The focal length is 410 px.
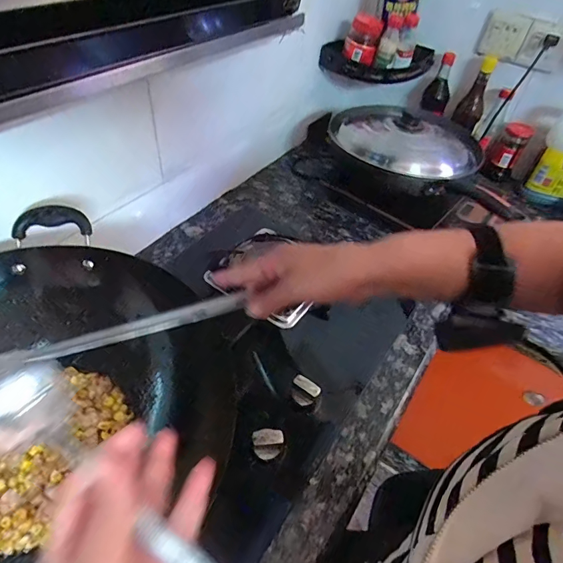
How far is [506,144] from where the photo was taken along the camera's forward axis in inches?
42.74

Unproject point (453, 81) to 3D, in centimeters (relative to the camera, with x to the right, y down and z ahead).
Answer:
(54.9, -63.8, 129.3)

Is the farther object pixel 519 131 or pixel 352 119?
pixel 519 131

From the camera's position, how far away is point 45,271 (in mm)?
499

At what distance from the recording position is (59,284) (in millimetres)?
499

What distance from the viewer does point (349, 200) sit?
0.921 meters

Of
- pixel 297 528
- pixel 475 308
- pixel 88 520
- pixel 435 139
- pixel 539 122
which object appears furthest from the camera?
pixel 539 122

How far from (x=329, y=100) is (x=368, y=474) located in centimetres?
104.3

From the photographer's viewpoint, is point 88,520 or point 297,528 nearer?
point 88,520

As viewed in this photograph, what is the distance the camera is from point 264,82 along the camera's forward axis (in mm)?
1195

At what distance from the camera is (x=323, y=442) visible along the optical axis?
0.555 metres

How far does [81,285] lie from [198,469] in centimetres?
35.1

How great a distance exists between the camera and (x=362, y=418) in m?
0.581

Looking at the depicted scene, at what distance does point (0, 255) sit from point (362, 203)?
0.678 meters

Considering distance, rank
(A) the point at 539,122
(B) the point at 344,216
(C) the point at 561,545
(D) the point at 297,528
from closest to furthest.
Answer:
(C) the point at 561,545 < (D) the point at 297,528 < (B) the point at 344,216 < (A) the point at 539,122

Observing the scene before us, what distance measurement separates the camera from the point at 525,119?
109.2cm

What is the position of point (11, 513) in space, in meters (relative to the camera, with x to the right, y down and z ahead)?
(-0.259, 0.223, 0.391)

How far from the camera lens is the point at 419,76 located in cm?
108.7

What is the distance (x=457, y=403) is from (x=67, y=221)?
3.626ft

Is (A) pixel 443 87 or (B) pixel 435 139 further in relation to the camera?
(A) pixel 443 87

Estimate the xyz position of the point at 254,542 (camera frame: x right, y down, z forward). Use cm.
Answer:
(-3.1, 30.3, 47.2)

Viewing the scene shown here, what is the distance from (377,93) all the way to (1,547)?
3.909ft

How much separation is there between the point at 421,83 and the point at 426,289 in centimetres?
96.8
